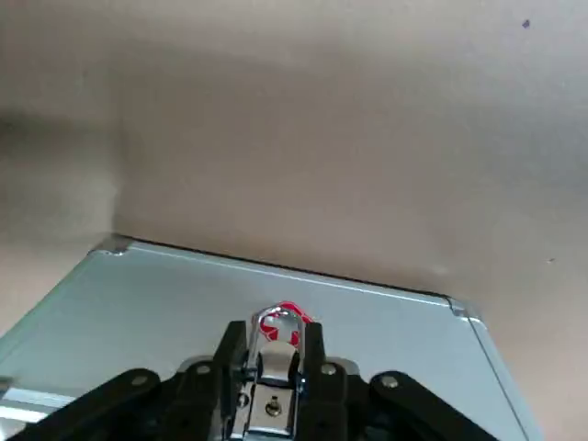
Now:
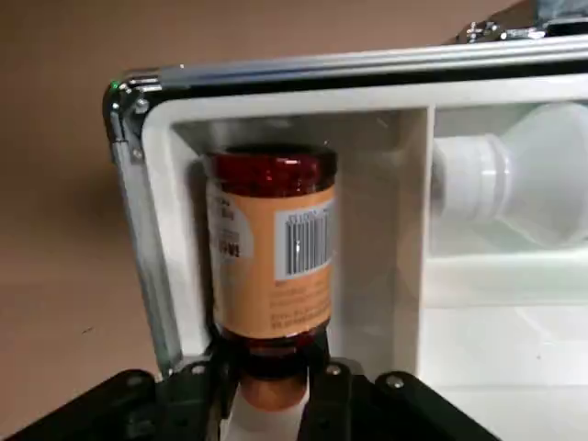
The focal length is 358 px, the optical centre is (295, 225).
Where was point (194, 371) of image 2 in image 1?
on the gripper
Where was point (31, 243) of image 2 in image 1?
out of view
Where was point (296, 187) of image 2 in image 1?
out of view
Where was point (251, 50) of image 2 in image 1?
[142, 203]
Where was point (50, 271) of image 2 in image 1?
out of view
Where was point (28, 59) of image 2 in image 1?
out of view
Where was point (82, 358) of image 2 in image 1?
out of view
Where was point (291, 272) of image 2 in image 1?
out of view
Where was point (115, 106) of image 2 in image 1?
moved
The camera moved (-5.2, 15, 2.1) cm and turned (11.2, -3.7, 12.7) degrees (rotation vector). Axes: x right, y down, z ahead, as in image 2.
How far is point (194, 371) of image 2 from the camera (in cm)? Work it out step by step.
In image 1: it moves with the camera, so can't triangulate
Estimated depth ≈ 10.7 cm
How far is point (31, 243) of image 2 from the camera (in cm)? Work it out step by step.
In image 1: out of view, so can't triangulate
Estimated depth ≈ 24.6 cm
